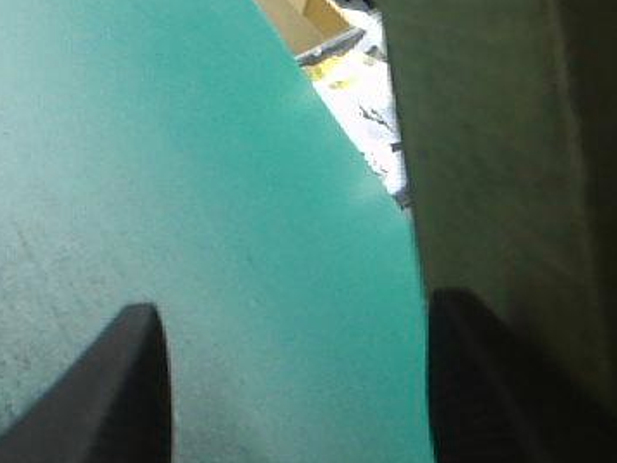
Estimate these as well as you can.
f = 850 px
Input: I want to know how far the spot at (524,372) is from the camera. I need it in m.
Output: about 0.094 m
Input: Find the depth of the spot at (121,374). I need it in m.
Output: about 0.097 m
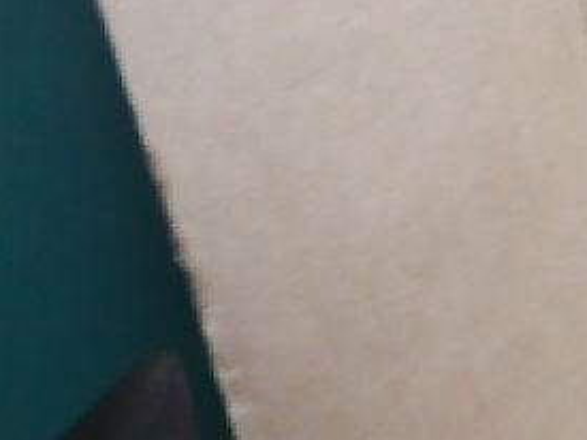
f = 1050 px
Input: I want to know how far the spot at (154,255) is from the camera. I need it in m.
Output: about 0.238 m
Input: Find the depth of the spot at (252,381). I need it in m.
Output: about 0.239 m
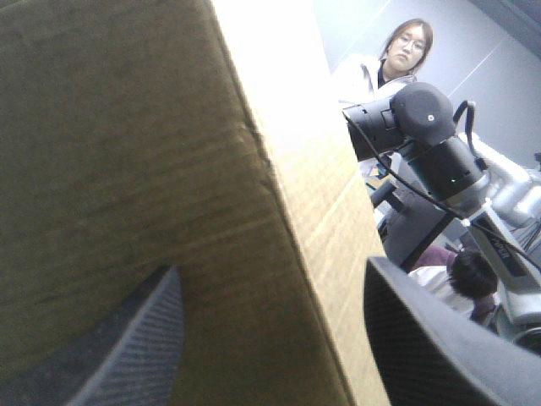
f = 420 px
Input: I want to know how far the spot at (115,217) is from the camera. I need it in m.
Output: about 0.116 m
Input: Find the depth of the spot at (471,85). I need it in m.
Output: about 2.464 m
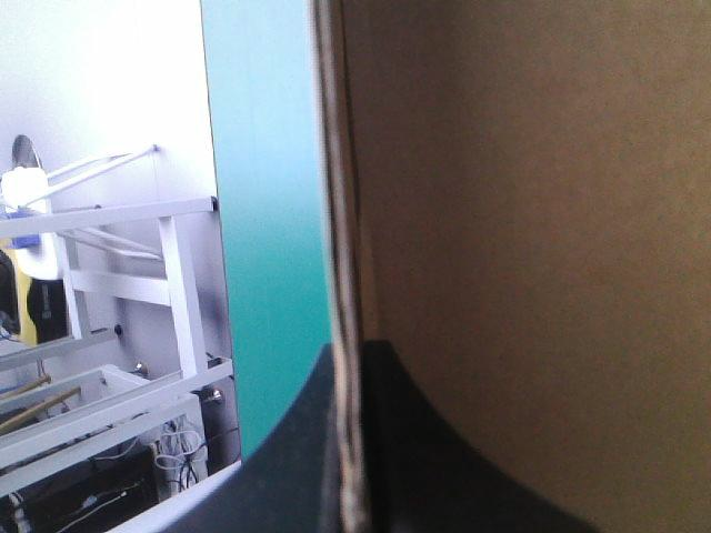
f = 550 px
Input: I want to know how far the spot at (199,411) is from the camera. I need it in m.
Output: about 2.502 m
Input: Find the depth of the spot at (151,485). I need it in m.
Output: about 2.336 m
